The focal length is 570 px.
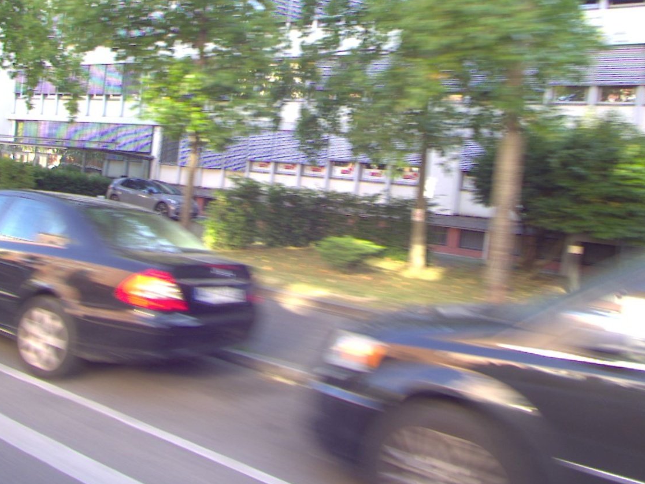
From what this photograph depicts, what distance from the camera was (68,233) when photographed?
4.57 m

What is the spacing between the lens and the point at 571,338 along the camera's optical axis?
8.89ft

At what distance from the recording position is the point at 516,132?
8293 millimetres

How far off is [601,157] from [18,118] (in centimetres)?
3484

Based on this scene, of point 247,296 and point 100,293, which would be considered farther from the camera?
point 247,296

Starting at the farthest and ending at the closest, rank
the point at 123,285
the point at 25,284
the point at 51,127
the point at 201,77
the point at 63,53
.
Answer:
the point at 51,127
the point at 63,53
the point at 201,77
the point at 25,284
the point at 123,285

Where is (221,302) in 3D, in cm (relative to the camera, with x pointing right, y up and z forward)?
(-87, -49, 481)

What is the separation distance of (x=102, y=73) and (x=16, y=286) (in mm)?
30931

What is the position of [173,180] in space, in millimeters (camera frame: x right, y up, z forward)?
(-7977, 3155, 29678)

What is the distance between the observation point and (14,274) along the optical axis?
183 inches

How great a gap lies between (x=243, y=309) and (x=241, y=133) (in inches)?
216

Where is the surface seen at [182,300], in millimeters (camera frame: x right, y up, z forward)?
(-1113, -442, 4439)

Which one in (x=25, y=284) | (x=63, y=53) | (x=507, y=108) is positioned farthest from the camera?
(x=63, y=53)

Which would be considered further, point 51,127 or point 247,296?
point 51,127

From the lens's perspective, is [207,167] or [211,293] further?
[207,167]

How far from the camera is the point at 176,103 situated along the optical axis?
11579 millimetres

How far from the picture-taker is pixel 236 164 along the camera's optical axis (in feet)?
90.3

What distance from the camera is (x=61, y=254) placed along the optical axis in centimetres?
457

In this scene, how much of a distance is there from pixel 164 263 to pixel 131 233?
19.3 inches

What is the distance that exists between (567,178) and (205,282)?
11455mm

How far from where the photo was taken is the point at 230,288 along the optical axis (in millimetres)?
4861

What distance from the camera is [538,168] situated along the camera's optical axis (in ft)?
47.4

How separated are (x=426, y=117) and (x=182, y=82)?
4861mm
